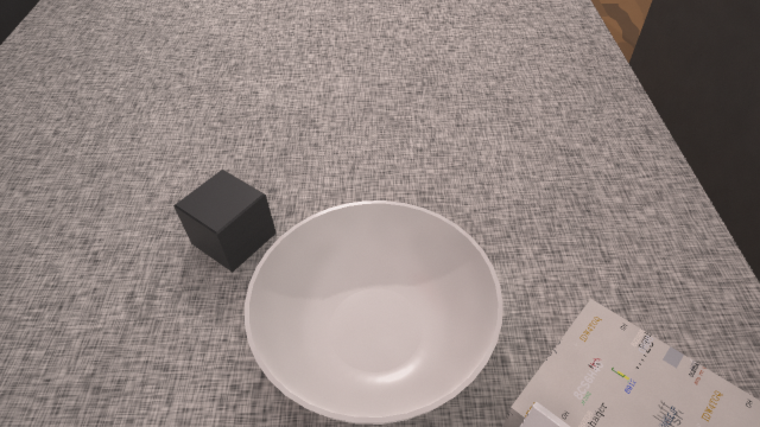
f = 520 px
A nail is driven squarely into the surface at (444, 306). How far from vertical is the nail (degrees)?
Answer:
33 deg
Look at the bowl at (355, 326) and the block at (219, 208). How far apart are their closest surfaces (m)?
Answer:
0.038 metres
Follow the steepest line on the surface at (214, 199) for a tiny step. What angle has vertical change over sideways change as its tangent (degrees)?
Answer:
0 deg
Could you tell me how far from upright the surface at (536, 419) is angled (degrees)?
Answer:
39 deg
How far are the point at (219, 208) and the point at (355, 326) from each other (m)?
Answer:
0.133 metres
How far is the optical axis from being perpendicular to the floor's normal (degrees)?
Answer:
48 deg
